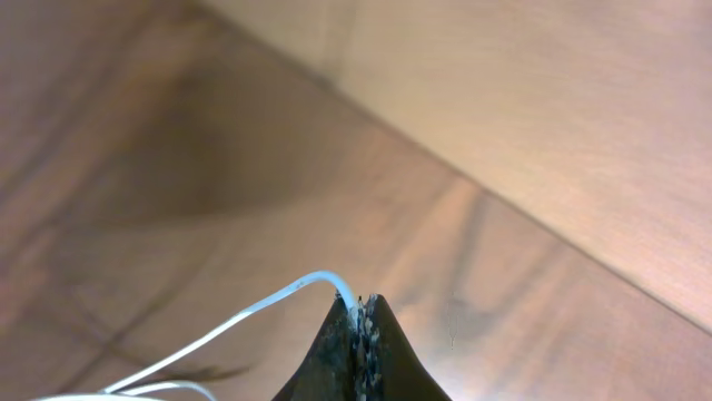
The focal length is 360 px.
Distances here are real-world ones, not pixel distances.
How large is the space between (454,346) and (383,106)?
0.154 metres

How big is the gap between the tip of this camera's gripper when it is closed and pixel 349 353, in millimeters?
26

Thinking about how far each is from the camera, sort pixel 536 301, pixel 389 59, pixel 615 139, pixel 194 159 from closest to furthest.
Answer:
1. pixel 615 139
2. pixel 389 59
3. pixel 194 159
4. pixel 536 301

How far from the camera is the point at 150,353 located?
0.628 ft

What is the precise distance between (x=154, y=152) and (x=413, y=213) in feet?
0.528

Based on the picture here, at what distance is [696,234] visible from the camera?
17.9 cm

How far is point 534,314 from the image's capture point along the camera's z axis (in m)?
0.232

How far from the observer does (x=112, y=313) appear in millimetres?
192

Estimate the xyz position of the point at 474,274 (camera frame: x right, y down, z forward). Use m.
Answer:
(0.078, 0.048, 0.231)

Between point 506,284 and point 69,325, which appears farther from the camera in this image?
point 506,284

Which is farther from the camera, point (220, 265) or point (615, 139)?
point (220, 265)

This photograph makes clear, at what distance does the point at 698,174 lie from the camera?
14.8 cm

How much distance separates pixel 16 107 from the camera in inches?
8.01

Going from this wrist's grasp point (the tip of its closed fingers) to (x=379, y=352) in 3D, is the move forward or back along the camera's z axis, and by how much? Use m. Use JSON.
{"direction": "back", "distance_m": 0.028}

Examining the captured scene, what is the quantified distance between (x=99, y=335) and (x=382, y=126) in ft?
0.657

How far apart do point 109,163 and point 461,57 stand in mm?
198

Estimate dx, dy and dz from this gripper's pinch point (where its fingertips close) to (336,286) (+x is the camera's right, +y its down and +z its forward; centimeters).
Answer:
(-0.9, 1.7, 11.9)

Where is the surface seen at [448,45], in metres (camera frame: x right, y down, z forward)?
(0.042, -0.068, 0.159)

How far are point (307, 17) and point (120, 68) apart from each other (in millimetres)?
121

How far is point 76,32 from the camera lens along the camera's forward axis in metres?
0.217

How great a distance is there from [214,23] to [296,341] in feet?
0.669

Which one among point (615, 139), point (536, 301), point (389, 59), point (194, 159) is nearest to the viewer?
point (615, 139)

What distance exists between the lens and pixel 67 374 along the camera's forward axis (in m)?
0.183

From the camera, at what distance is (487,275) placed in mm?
232

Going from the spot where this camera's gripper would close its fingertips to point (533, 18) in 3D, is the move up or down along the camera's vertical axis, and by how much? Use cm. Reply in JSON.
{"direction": "up", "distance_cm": 9.9}

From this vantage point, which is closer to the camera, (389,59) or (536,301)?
(389,59)

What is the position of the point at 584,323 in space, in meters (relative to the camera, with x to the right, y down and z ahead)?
(0.154, 0.083, 0.238)
